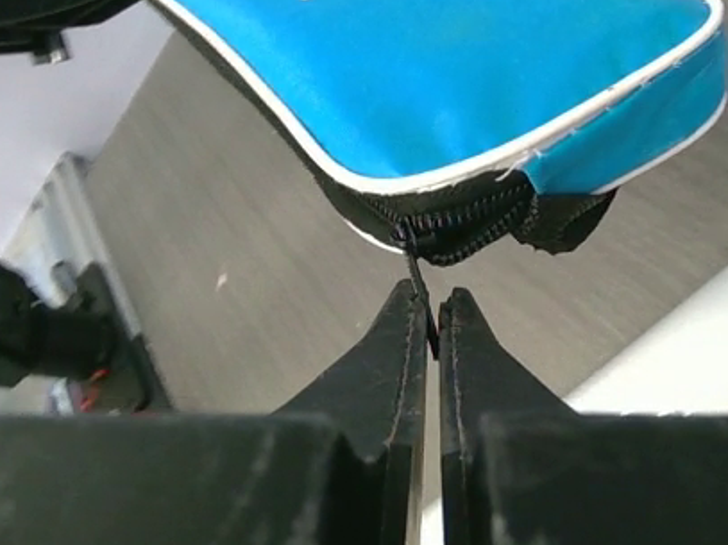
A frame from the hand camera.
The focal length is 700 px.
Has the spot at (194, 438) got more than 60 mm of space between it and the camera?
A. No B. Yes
A.

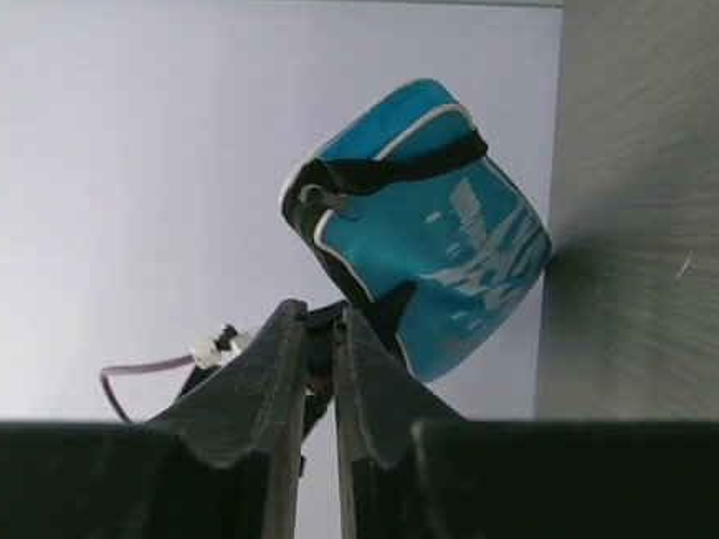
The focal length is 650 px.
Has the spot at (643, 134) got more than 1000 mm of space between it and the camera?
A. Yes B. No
B.

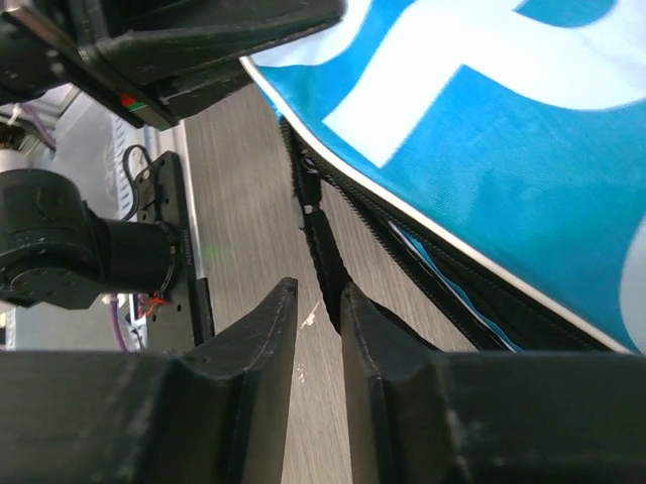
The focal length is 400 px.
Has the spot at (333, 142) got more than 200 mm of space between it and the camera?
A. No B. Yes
A.

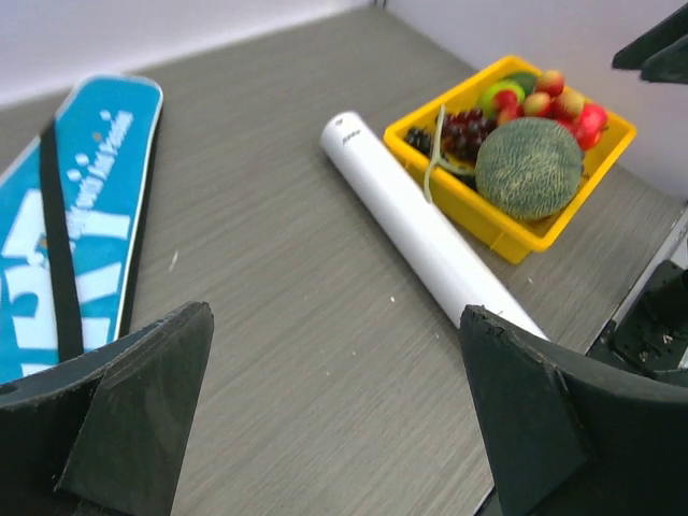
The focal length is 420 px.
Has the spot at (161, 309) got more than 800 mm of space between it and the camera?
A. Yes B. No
B.

